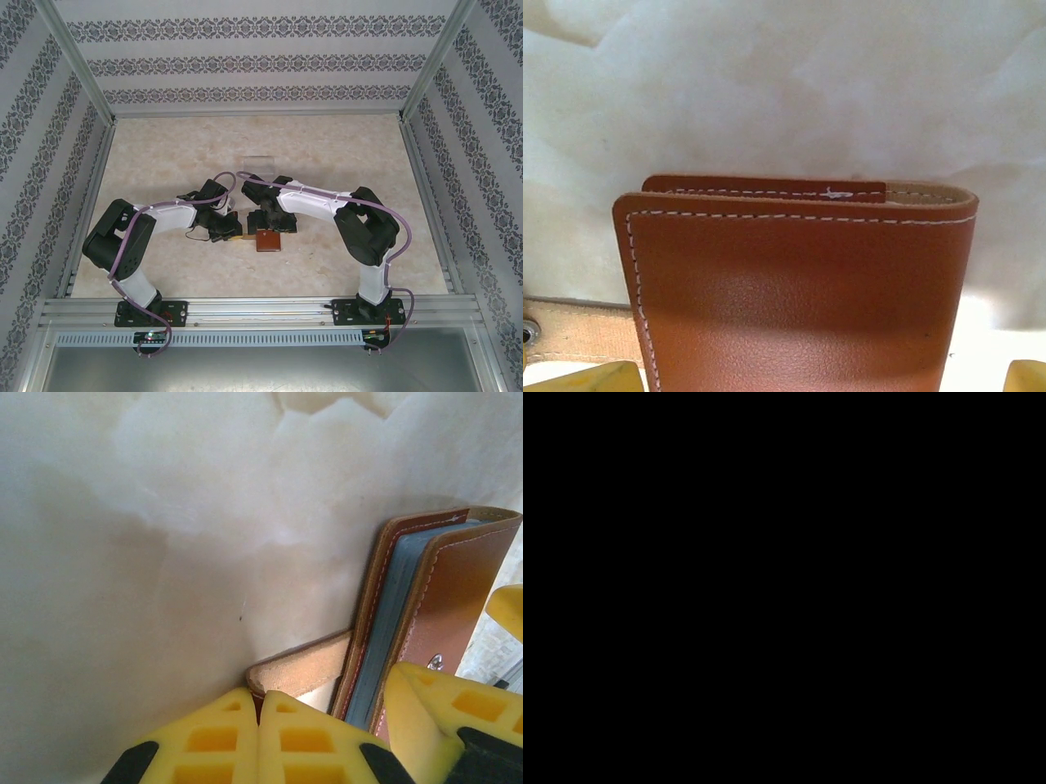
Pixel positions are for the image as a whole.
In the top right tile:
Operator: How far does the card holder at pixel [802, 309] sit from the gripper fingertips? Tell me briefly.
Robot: Around 2.4 cm to the card holder at pixel [802, 309].
